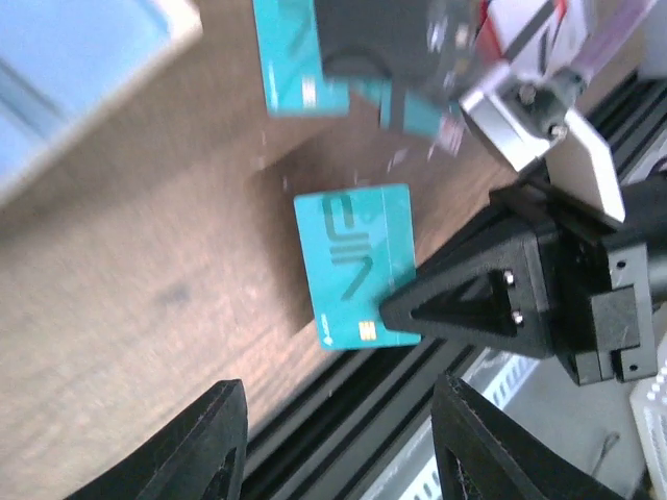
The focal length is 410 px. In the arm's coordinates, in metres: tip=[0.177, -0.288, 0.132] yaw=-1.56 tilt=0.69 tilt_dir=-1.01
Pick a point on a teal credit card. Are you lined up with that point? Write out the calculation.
Teal credit card: pixel (355, 231)
Where the gripper would land if lowered vertically: (190, 306)
Error right in the picture ≈ 0.067 m
Error up in the picture ≈ 0.035 m
Picture right, in the arm's axes = (cos(yaw), sin(yaw)) = (cos(-1.56), sin(-1.56)) = (0.011, -1.000)
Picture up, in the arm's axes = (-sin(yaw), cos(yaw)) = (1.000, 0.011)
Move = error right × picture right + error up × picture up = 0.067 × (0.011, -1.000) + 0.035 × (1.000, 0.011) = (0.036, -0.067) m
Goal = tip + move = (0.177, -0.288) + (0.036, -0.067) = (0.213, -0.355) m
Distance to move = √(0.036² + (-0.067)²) = 0.076 m
Lined up (within 0.02 m)? 0.076 ≥ 0.02, so no
